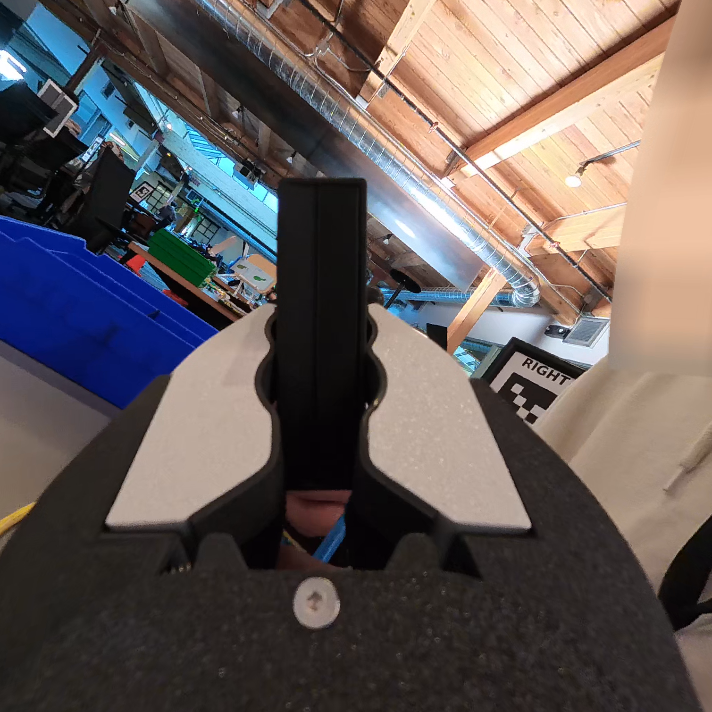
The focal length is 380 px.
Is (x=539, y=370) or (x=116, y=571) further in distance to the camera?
(x=539, y=370)

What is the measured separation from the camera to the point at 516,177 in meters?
4.051

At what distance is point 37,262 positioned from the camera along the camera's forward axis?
332mm

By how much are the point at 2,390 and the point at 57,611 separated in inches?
13.68

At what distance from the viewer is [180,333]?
568mm

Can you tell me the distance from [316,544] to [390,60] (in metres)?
3.846

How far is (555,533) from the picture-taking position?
65 mm

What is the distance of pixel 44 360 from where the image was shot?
0.360 meters

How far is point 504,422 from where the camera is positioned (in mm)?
85

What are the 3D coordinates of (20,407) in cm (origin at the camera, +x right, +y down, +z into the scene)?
(-27.3, 4.1, 28.6)

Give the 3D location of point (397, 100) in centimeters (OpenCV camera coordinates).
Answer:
(41.4, -263.4, 382.0)

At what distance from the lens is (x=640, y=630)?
0.055 meters

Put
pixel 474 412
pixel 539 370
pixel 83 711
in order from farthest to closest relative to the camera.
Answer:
1. pixel 539 370
2. pixel 474 412
3. pixel 83 711

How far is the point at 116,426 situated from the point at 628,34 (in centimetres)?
349.3

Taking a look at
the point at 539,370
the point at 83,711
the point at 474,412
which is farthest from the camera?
the point at 539,370

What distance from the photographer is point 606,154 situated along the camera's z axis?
10.194 feet

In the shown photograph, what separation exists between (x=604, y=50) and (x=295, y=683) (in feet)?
11.778

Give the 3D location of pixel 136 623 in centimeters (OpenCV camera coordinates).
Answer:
(-2.7, 3.3, 4.6)

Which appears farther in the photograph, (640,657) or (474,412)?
(474,412)

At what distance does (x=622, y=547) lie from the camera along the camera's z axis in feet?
0.212

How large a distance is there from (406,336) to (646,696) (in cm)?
7.8

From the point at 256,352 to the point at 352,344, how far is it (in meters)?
0.026
